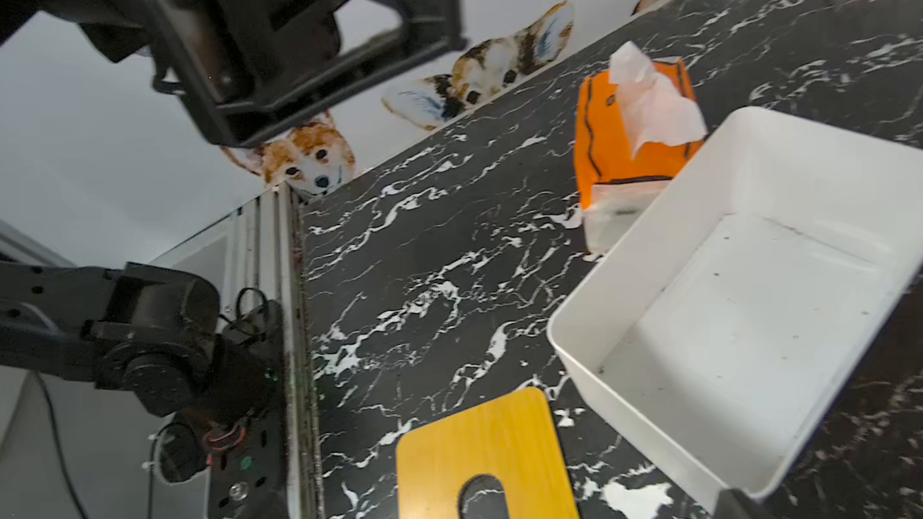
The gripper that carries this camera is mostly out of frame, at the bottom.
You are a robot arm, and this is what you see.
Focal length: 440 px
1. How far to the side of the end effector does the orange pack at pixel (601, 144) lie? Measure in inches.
right: 3.1
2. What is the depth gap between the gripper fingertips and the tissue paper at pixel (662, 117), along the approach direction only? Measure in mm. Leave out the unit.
293
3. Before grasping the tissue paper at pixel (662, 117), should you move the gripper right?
Yes.
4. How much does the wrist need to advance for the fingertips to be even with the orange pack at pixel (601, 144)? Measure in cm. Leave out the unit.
30.3
